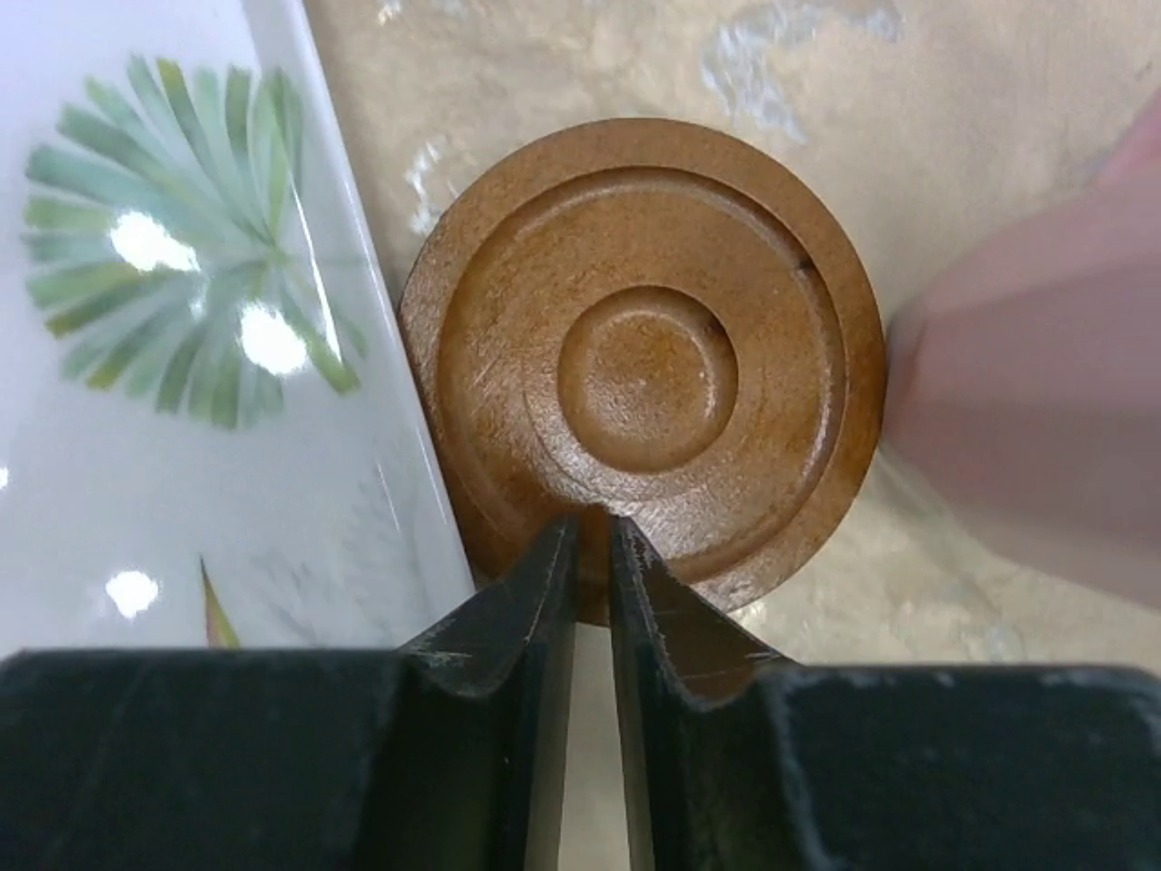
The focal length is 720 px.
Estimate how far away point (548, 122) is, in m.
0.155
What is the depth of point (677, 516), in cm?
15.6
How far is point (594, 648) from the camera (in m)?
0.163
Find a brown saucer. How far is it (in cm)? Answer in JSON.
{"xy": [643, 331], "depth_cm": 15.4}
